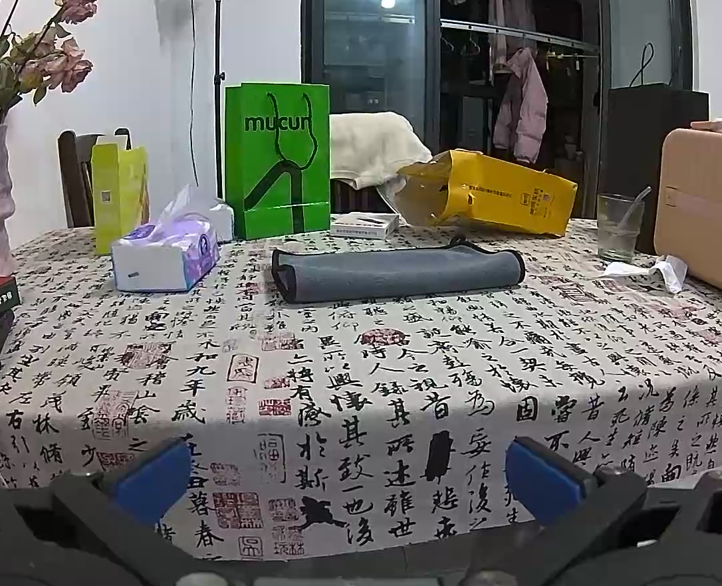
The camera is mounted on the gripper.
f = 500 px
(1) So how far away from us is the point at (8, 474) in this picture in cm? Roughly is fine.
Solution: 30cm
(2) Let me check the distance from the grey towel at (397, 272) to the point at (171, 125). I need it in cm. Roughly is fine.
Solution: 177cm
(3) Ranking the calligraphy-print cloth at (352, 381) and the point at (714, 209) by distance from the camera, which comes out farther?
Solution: the point at (714, 209)
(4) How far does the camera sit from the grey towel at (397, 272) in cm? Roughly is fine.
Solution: 56cm
